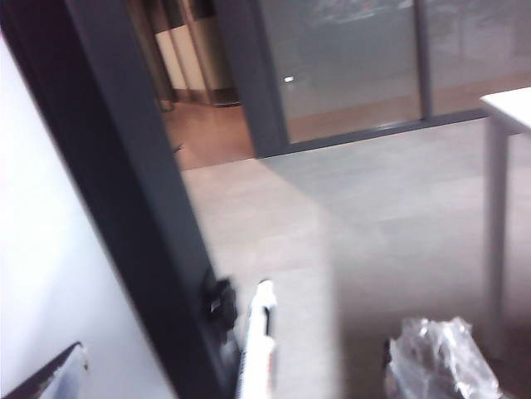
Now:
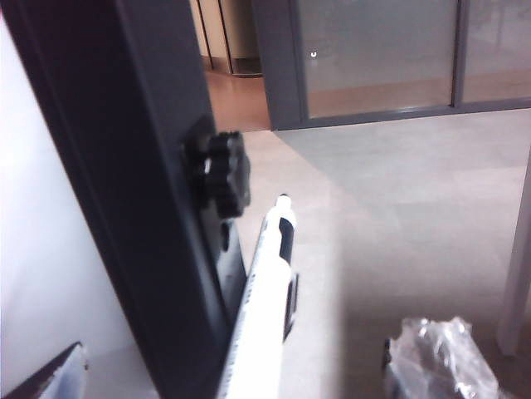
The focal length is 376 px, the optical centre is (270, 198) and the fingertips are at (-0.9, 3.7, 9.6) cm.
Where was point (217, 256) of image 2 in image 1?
[221, 349]
